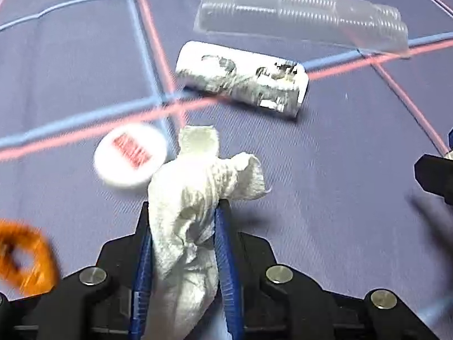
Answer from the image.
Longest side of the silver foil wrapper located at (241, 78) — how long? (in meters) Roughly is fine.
0.08 meters.
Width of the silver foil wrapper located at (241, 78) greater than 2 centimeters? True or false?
true
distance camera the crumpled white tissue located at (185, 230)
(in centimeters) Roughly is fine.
Roughly 11 centimeters.
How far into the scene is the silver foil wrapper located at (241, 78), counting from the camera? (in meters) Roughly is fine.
I'd say 0.19 meters.
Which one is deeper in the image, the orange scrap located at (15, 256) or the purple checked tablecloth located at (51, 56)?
The purple checked tablecloth, I'd say.
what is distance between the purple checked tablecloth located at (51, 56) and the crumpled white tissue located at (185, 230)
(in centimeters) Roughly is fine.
Close to 20 centimeters.
